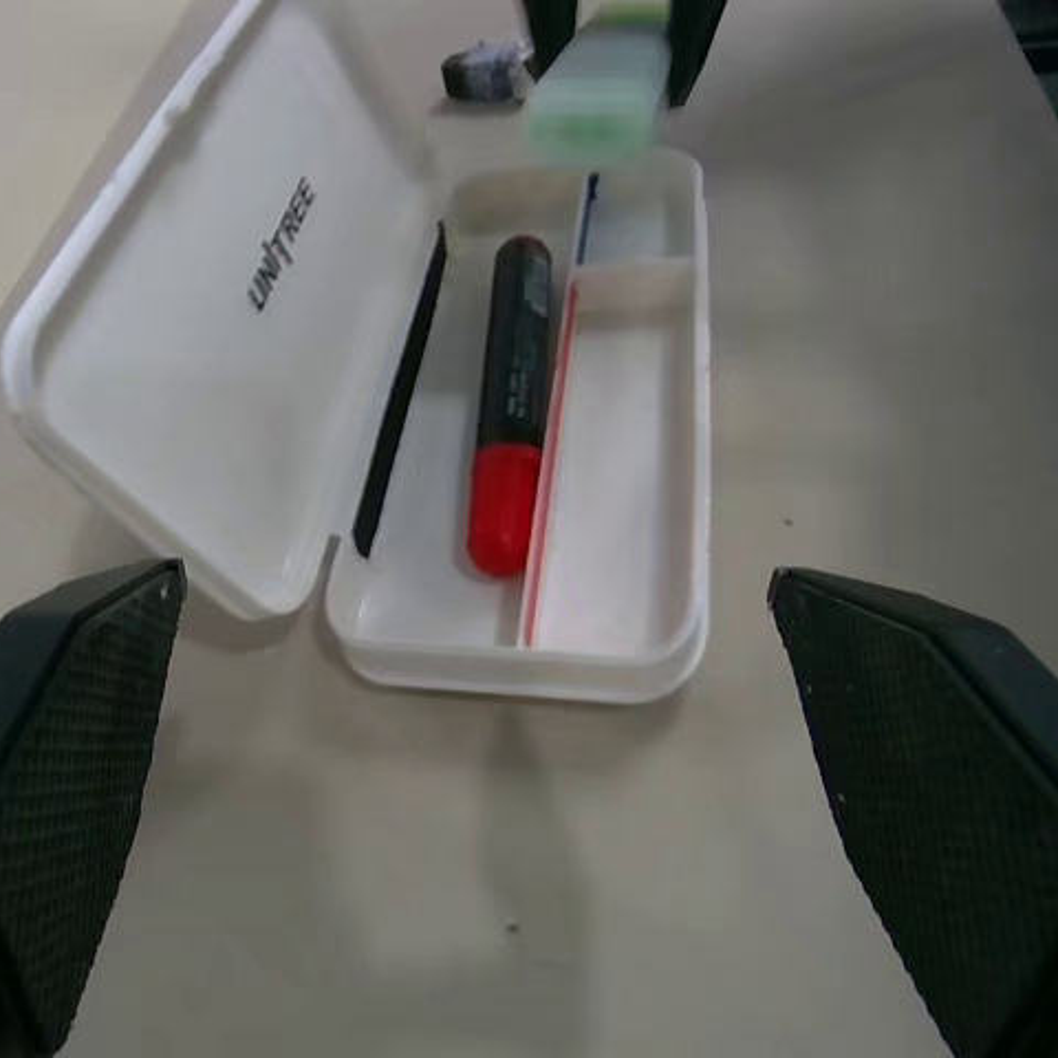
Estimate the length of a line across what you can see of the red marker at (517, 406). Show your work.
Real span ≈ 1.8 cm
Endpoints: (481, 403), (545, 410)
Apparent span = √((545 - 481)² + (410 - 403)²) = 64 px
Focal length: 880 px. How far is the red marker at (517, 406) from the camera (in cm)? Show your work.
Depth = focal length · real span / apparent span = 880 · 1.8 / 64 = 24.8 cm
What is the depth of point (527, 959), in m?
0.17
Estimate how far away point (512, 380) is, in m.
0.24
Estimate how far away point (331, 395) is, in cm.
25.0
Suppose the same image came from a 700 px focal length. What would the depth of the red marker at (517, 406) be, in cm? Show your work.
Depth = focal length · real span / apparent span = 700 · 1.8 / 64 = 19.7 cm
